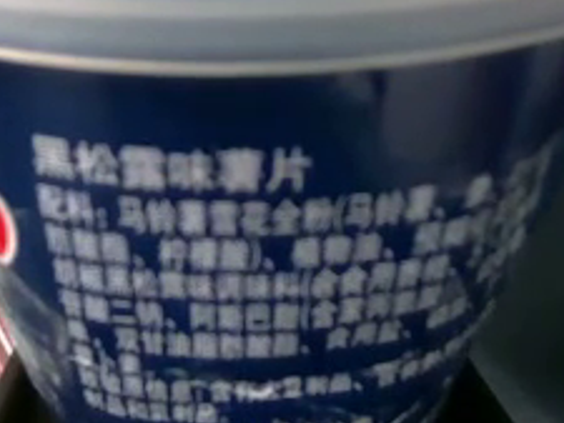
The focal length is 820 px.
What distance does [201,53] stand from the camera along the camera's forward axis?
0.127 ft

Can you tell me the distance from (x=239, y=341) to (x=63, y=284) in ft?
0.04

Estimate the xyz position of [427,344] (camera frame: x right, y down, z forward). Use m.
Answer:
(0.010, 0.009, 0.060)

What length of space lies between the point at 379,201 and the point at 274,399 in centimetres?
1.9

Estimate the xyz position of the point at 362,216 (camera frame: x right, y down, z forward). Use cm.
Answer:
(0.4, 0.0, 4.7)

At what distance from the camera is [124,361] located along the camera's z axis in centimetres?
5.6

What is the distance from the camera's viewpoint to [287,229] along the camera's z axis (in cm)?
4.7

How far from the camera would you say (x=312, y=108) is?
0.135 feet

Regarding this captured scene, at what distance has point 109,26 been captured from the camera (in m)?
0.04

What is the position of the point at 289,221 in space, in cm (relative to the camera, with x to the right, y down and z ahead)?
(0.0, 0.1, 4.6)

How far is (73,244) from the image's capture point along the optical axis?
0.158ft

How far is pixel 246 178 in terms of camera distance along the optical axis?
0.04 metres

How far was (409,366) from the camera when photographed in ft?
0.20

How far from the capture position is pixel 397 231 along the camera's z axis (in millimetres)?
49
